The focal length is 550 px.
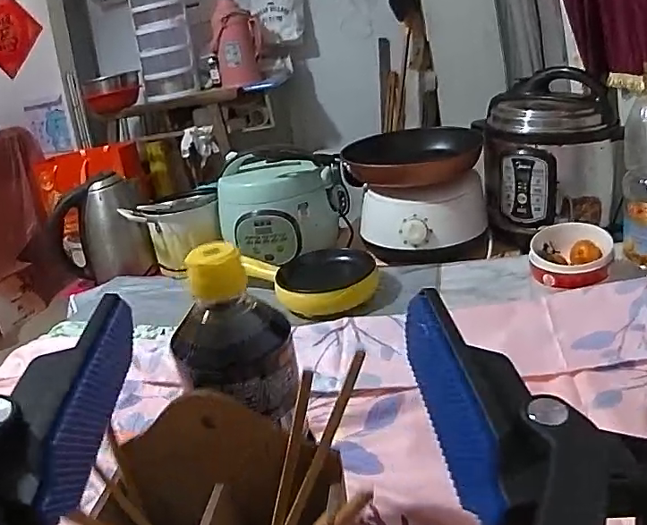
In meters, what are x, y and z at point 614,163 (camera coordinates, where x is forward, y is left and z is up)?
(0.829, -0.495, 0.146)

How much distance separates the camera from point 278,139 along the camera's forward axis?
2.26 m

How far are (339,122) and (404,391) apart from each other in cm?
206.5

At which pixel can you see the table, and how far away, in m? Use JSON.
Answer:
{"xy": [627, 331], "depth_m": 0.568}

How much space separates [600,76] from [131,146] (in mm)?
1739

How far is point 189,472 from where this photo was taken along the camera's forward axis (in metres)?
0.32

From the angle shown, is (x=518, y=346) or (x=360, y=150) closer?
(x=518, y=346)

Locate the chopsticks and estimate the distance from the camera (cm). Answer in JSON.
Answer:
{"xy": [315, 448], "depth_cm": 30.6}

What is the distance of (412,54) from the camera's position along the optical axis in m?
2.23

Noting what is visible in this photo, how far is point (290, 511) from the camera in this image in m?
0.31

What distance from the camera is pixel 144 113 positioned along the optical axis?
2.16m

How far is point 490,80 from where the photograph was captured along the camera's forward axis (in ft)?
6.99

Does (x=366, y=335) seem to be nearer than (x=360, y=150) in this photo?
Yes

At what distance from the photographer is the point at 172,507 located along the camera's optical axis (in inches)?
12.86

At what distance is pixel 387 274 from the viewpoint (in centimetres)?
86.4

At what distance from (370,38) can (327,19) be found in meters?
0.21

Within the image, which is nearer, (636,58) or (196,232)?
(636,58)

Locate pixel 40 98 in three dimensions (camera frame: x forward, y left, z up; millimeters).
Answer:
(2235, 1315, 728)

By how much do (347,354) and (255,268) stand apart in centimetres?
28.3
